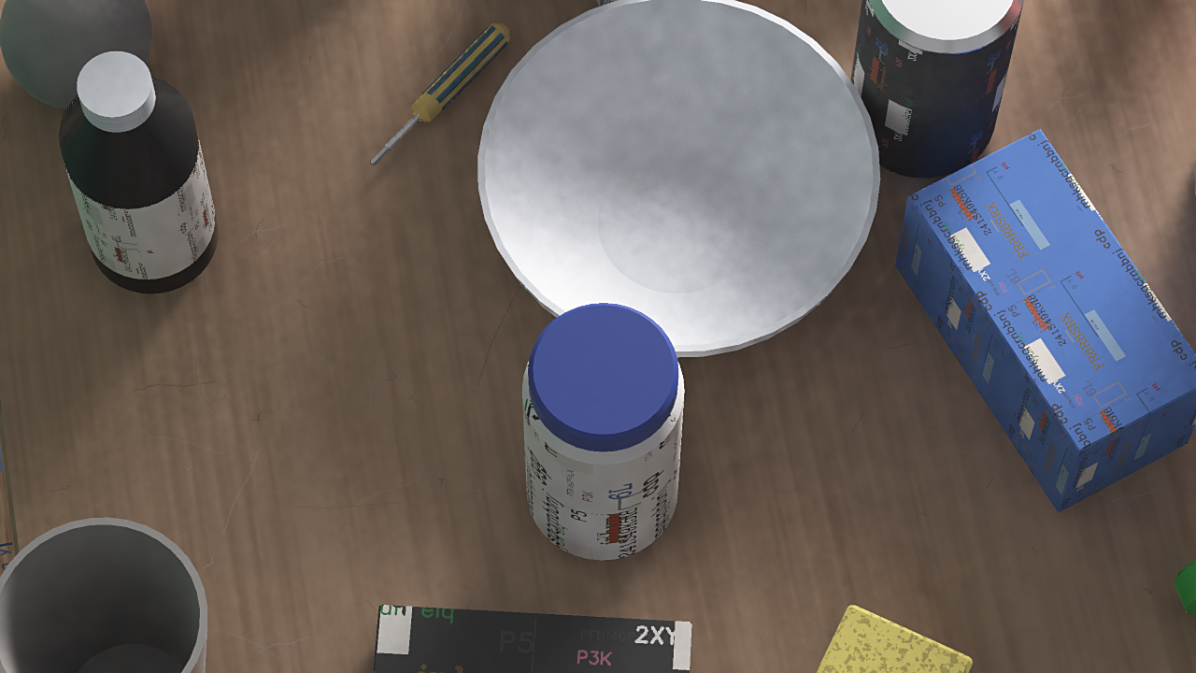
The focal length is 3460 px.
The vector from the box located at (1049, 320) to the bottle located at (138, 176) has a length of 0.4 m.
